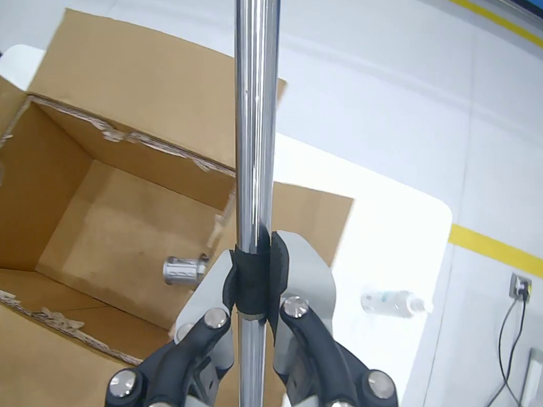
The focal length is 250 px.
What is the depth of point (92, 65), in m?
0.29
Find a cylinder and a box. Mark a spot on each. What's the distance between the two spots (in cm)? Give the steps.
Cylinder: at (180, 269), depth ≈ 36.4 cm
Box: at (11, 210), depth ≈ 32.0 cm
Gap across the image ≈ 23.2 cm
Depth gap = 36.4 - 32.0 = 4.4 cm
Straight-line distance = √(gap across the image² + depth gap²) = √(23.2² + 4.4²) = 23.6 cm
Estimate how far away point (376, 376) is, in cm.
7.0
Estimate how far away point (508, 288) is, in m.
1.09
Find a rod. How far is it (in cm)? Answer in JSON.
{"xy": [255, 96], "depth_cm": 9.2}
